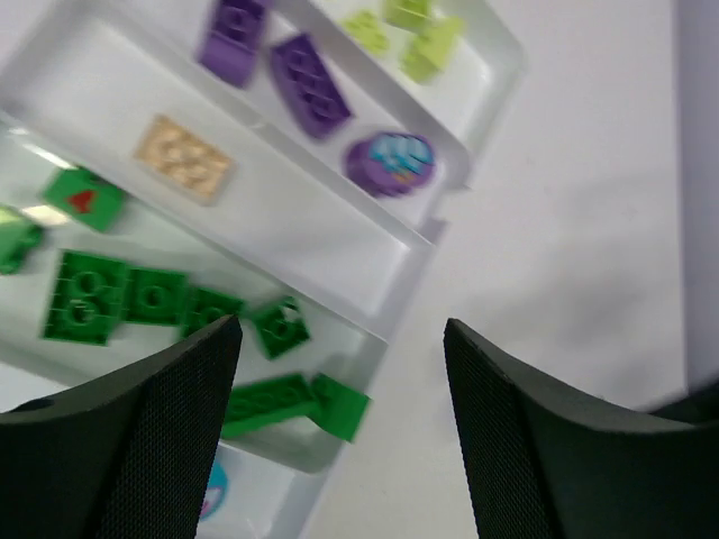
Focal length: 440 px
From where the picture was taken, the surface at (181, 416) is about 10.1 centimeters away.
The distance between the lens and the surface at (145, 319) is 24.4 centimeters.
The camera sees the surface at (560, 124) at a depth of 43.7 centimeters.
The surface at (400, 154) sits 30.6 centimeters from the camera.
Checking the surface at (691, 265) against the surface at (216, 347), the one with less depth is the surface at (216, 347).
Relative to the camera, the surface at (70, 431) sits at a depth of 6.2 centimeters.
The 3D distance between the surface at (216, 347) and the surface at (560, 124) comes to 43.0 centimeters.
